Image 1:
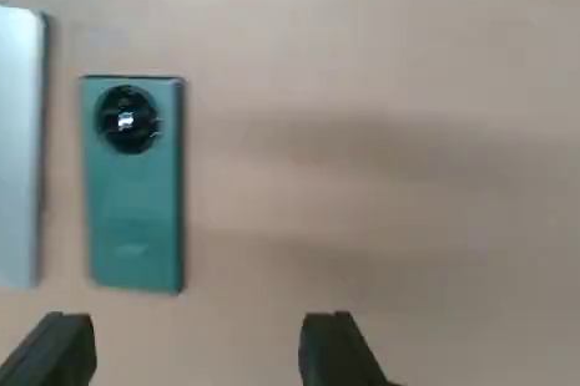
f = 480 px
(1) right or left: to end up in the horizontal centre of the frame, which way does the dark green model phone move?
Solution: Right
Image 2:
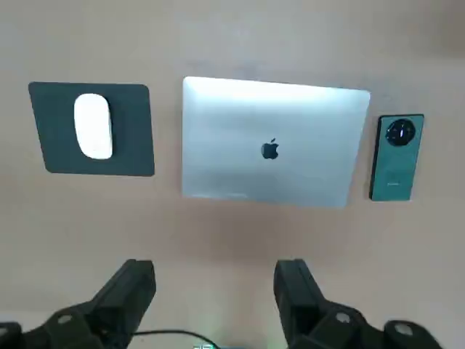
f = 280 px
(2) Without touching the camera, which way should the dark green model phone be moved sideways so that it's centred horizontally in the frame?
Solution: Left
